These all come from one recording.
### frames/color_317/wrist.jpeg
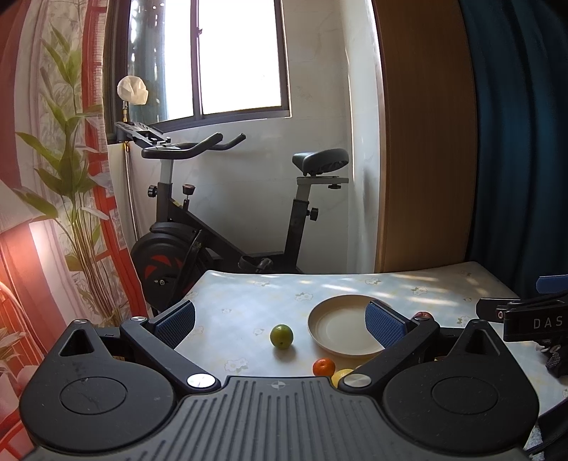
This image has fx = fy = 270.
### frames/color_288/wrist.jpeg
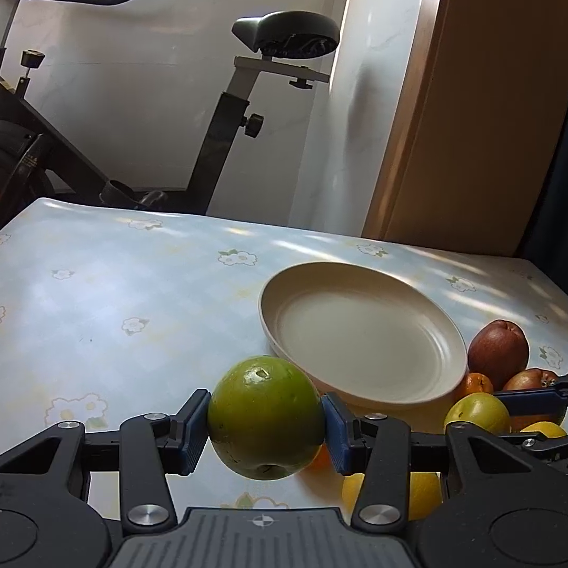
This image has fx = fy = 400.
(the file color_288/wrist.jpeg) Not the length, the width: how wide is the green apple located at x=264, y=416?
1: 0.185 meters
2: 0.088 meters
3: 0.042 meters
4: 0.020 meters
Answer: 3: 0.042 meters
